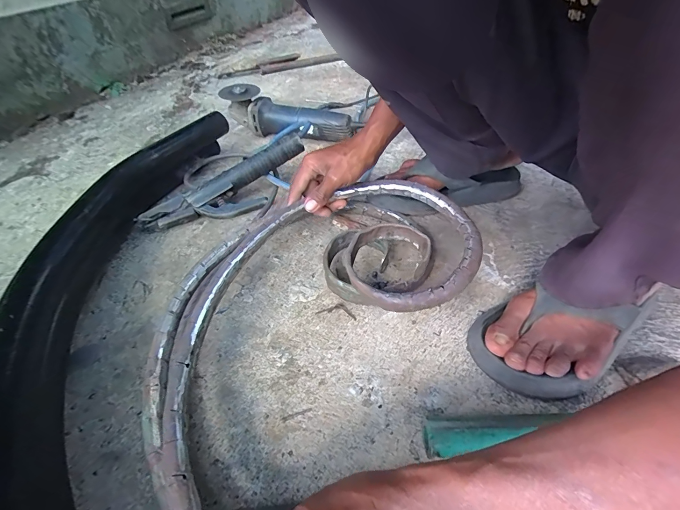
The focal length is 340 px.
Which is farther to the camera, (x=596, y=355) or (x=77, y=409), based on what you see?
(x=77, y=409)

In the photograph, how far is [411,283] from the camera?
401 millimetres

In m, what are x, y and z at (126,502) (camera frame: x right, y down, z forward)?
(-0.180, 0.209, 0.289)

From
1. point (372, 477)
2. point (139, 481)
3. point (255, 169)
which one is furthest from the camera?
point (255, 169)

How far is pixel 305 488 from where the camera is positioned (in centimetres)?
28.7

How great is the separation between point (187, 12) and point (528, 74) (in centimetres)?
141.0

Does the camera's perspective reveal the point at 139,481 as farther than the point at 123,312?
No

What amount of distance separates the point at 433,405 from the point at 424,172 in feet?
1.101

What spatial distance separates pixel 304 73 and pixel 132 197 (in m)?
0.799

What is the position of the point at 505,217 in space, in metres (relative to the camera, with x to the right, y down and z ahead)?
(0.256, -0.058, 0.520)

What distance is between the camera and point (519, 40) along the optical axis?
24.0cm

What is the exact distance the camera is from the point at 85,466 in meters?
0.310

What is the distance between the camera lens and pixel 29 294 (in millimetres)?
341

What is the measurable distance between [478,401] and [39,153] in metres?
0.965

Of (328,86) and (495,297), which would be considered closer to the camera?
(495,297)

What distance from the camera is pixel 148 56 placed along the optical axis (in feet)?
3.719

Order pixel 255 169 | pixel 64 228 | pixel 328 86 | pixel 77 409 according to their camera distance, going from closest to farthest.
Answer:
pixel 77 409, pixel 64 228, pixel 255 169, pixel 328 86

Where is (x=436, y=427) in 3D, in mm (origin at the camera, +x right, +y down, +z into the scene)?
(82, 146, 284)

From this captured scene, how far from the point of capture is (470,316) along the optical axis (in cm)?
39.8

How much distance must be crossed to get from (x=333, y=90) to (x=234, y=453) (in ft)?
3.013

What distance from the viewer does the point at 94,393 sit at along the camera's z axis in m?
0.360

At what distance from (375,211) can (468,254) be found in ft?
0.618

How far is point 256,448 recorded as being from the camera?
1.022 ft
